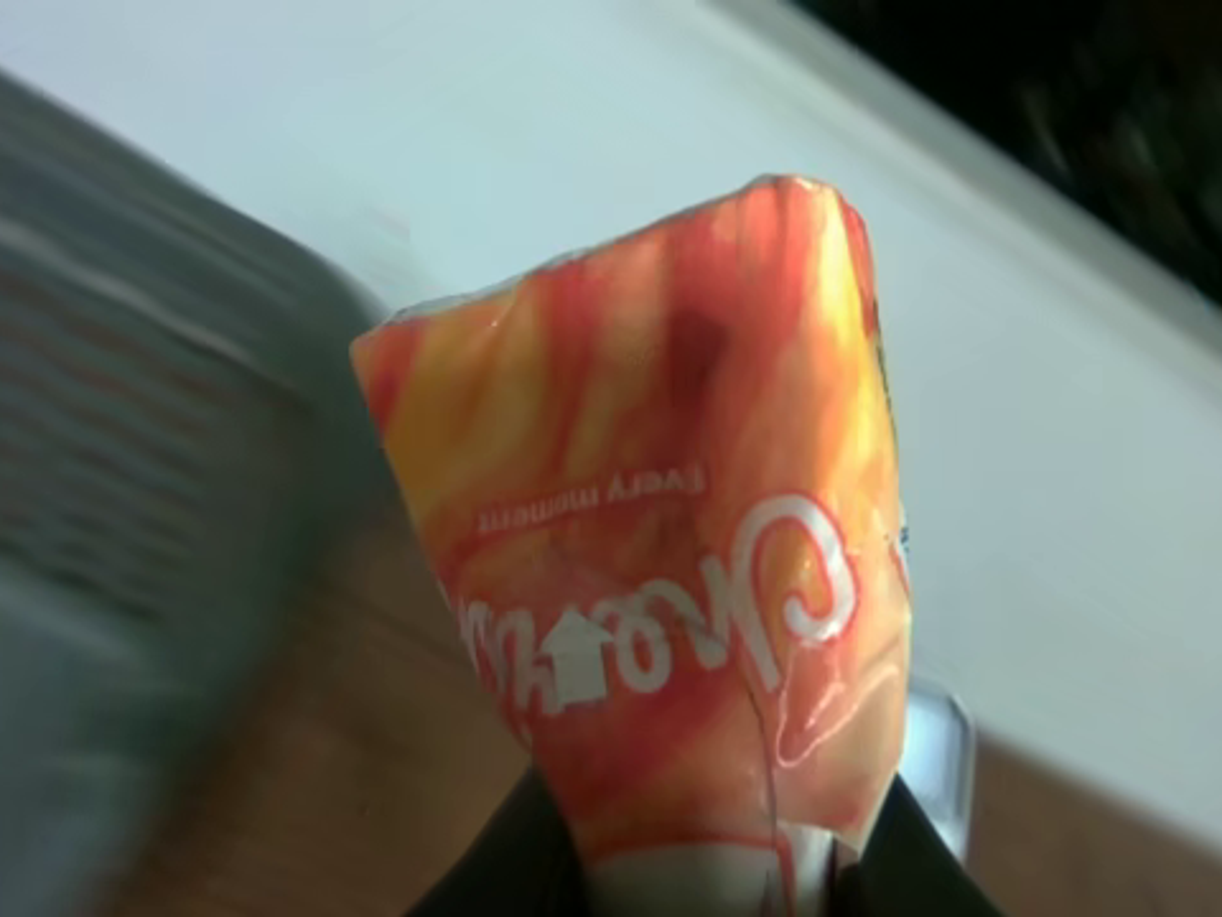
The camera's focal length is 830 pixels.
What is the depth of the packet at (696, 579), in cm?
7.1
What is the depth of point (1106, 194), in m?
0.432
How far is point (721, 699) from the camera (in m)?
0.066
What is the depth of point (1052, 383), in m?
0.481
